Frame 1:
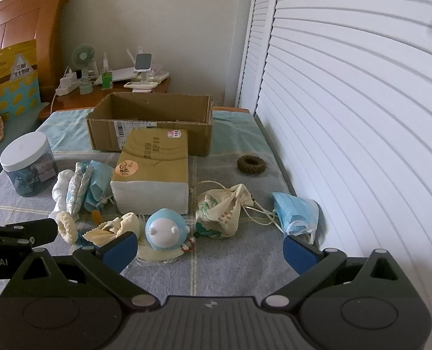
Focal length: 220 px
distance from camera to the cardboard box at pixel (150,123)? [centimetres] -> 35.0
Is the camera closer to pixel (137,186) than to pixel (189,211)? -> Yes.
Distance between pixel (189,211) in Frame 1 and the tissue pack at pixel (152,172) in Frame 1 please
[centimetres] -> 7.6
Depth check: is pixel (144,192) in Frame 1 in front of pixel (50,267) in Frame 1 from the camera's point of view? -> No.
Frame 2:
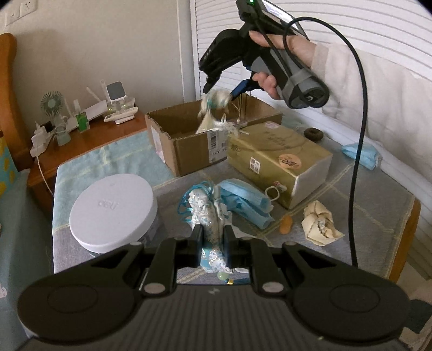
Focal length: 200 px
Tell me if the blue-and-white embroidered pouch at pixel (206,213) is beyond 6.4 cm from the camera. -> Yes.
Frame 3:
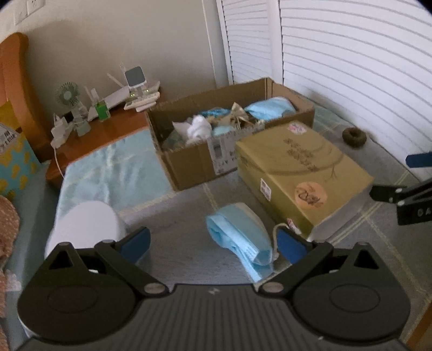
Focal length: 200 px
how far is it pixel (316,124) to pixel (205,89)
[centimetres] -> 74.1
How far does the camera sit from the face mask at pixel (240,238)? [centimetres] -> 16.2
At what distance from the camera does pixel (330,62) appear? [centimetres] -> 30.3
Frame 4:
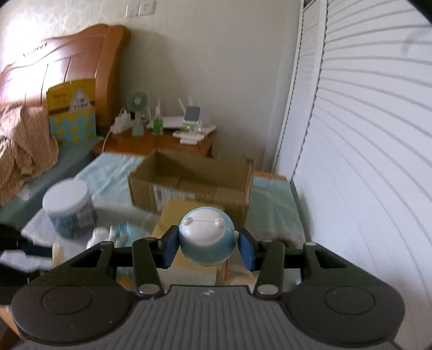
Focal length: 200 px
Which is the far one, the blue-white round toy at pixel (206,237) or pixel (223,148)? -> pixel (223,148)
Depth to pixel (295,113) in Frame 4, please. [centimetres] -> 72.2
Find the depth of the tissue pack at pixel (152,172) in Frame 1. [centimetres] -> 26.3
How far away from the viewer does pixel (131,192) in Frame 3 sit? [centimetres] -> 27.7
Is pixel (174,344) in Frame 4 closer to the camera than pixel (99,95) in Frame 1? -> Yes.
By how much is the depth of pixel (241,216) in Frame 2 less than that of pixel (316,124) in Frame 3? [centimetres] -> 6.5
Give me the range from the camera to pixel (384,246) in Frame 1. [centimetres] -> 16.0
